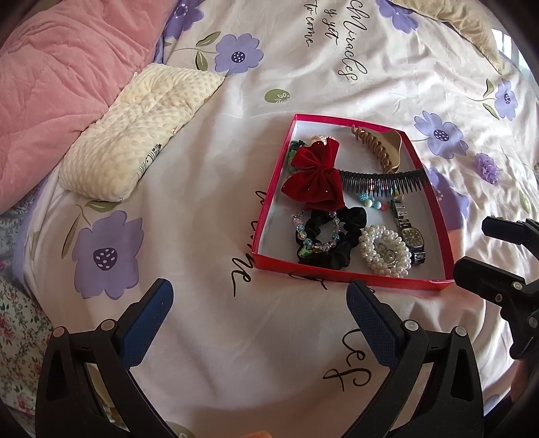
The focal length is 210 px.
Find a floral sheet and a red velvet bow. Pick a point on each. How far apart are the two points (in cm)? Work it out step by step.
Floral sheet: pixel (251, 350), depth ≈ 14.3 cm
Red velvet bow: pixel (317, 186), depth ≈ 21.8 cm
Gap in the image plane ≈ 15.7 cm
Depth gap = 21.8 − 14.3 = 7.5 cm
Total distance = √(gap in the image plane² + depth gap²) = √(15.7² + 7.5²) = 17.4 cm
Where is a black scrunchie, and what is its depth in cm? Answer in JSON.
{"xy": [336, 259], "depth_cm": 17.5}
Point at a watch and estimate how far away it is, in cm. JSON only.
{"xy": [410, 235], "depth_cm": 18.8}
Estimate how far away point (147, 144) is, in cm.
30.0
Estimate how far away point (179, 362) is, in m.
0.14
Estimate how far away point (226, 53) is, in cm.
43.8
